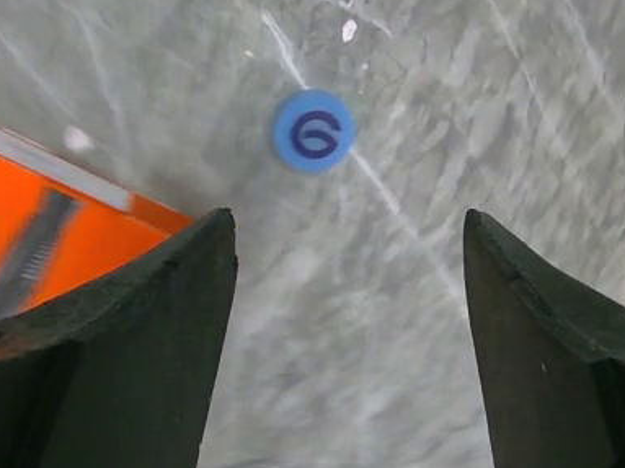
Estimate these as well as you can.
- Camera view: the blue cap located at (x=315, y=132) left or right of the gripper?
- left
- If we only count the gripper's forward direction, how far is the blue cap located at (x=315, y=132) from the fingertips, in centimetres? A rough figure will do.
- 8cm
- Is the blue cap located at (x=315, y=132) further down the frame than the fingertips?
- no
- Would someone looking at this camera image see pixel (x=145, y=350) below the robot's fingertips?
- yes
